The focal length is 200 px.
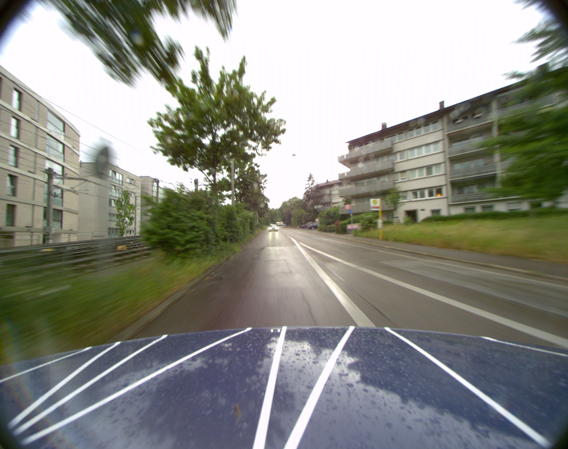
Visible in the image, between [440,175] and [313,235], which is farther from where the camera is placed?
[440,175]

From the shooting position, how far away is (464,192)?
22.8 meters

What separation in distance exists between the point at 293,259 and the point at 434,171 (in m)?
25.5

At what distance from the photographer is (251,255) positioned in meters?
11.2

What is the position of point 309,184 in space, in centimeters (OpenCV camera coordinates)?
(817, -1448, 6814)

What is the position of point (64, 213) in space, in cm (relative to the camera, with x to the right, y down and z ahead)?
(-2824, -165, 2556)

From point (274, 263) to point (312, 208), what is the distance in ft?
192

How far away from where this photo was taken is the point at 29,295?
2.22 metres

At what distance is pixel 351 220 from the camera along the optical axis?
2496cm

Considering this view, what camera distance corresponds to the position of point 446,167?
24248 millimetres

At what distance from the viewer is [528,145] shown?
24.1ft

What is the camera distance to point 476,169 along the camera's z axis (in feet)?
72.8

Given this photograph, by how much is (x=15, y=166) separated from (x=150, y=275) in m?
28.6

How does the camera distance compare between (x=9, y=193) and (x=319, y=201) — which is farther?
(x=319, y=201)

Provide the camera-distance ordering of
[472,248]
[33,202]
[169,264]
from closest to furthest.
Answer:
[169,264], [472,248], [33,202]

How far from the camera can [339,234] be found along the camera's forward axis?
20829mm

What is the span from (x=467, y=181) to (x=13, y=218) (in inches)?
1914

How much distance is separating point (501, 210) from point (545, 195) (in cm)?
1675

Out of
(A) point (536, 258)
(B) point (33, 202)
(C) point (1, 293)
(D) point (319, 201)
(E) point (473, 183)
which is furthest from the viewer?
(D) point (319, 201)

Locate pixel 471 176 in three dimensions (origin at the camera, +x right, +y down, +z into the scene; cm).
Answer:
(2200, -596, 2352)

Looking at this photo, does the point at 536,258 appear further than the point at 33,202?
No

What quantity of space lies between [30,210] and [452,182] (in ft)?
153

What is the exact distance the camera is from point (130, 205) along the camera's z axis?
36.9 meters
